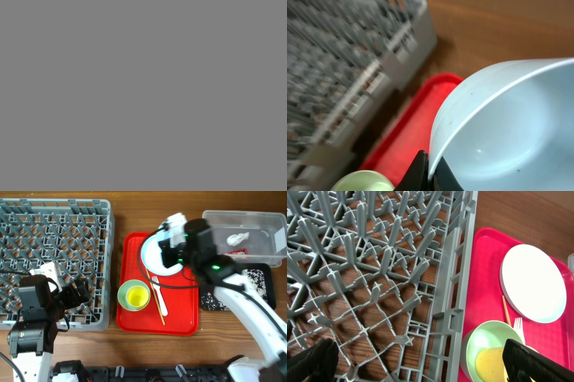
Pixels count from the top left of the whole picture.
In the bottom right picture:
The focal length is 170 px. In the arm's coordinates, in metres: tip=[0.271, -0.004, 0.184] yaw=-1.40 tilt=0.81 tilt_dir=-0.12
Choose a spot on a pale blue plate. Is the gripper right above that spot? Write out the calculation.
Pale blue plate: pixel (531, 284)
Going straight down, the gripper lands at: (384, 343)
Offset right in the picture: about 0.329 m
Offset up in the picture: about 0.136 m
Picture right, in the arm's axes = (cos(yaw), sin(yaw)) = (cos(-1.40), sin(-1.40)) = (0.170, -0.985)
Picture up, in the arm's axes = (-sin(yaw), cos(yaw)) = (0.985, 0.170)
Move = offset right * picture right + offset up * picture up = 0.329 * (0.170, -0.985) + 0.136 * (0.985, 0.170) = (0.190, -0.301) m
Target = tip + move = (0.271, -0.004) + (0.190, -0.301) = (0.461, -0.305) m
Length of the move = sqrt(0.190^2 + (-0.301)^2) = 0.356 m
Lined up (within 0.02 m)? 0.356 >= 0.02, so no
